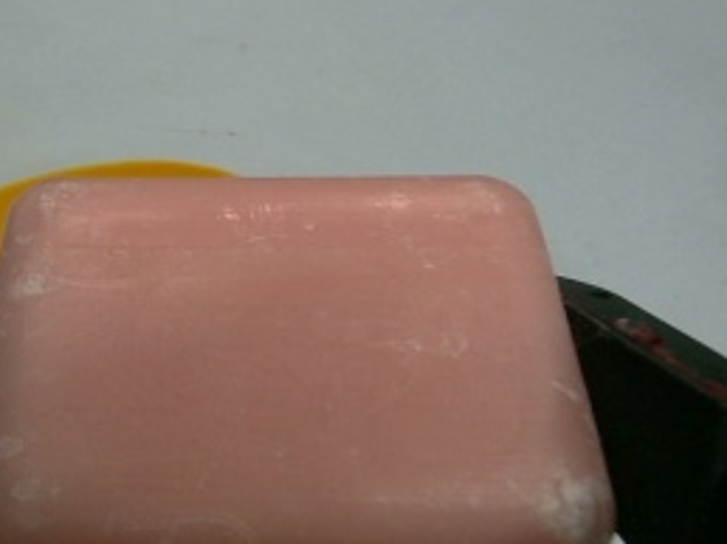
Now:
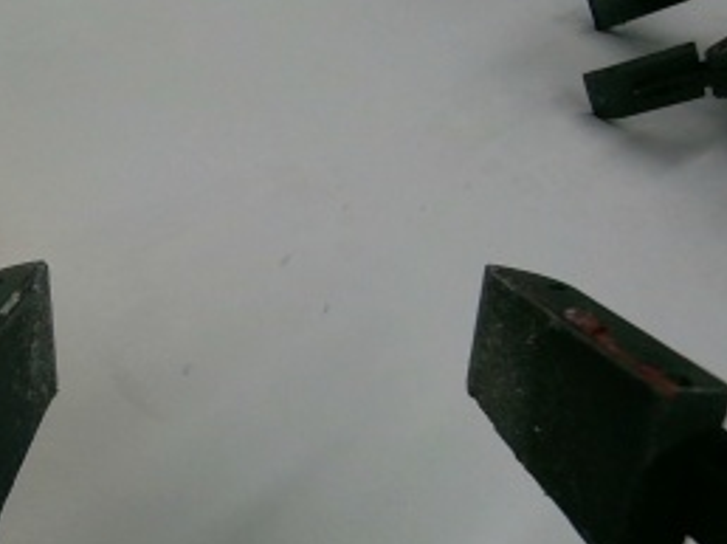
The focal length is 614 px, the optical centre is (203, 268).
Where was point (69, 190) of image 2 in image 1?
hidden
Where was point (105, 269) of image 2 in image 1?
hidden
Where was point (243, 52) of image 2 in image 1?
[496, 117]
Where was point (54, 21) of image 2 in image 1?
[324, 70]
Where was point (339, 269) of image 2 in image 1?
hidden
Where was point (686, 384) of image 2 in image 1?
on the gripper
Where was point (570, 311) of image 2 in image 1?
on the gripper
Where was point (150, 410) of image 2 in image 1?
hidden
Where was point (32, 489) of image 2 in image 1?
hidden
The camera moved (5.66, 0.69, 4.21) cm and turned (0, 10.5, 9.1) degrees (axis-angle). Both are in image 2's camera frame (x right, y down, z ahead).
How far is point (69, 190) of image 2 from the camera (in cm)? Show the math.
Same point in image 1: hidden, so can't triangulate
Estimated depth ~ 22.1 cm
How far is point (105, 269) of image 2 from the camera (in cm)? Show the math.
Same point in image 1: hidden, so can't triangulate
Estimated depth ~ 20.2 cm
